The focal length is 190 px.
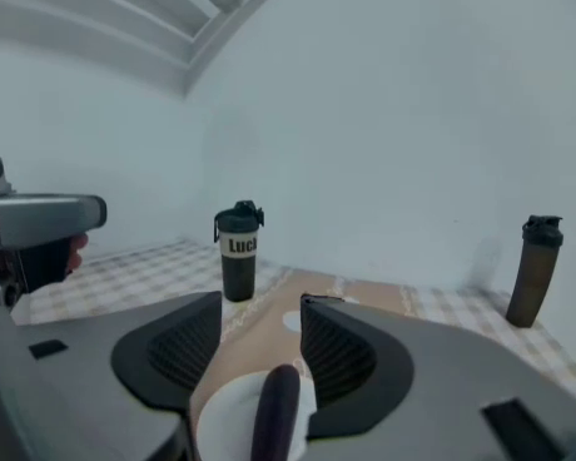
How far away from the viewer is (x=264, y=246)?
636 millimetres

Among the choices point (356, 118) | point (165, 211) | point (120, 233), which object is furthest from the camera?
point (165, 211)

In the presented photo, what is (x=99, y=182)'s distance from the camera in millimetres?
444

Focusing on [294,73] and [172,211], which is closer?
[294,73]

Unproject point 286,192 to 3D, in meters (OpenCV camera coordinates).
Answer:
(-0.004, -0.117, 0.572)

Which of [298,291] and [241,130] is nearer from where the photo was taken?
[298,291]

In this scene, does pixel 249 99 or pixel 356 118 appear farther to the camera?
pixel 249 99

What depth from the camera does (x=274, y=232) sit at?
0.613 metres

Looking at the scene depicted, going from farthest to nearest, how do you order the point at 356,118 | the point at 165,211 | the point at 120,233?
1. the point at 165,211
2. the point at 120,233
3. the point at 356,118

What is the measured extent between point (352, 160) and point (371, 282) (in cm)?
33.5

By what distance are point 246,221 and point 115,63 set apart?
810 millimetres

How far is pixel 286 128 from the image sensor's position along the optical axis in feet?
1.738

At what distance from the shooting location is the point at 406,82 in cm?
38.0

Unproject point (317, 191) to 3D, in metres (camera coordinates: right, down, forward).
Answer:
(0.086, -0.112, 0.535)

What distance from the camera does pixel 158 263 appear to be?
1.724 feet

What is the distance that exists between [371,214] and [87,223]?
1.781 feet

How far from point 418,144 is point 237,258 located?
1.696 ft

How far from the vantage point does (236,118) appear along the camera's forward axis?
1.926ft

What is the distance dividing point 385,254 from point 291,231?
0.277 m

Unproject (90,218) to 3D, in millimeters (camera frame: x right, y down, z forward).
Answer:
(-131, -3, 87)

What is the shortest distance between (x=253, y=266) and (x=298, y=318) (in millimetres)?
141

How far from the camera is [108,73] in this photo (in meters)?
0.350

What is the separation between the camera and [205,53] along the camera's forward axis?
577mm
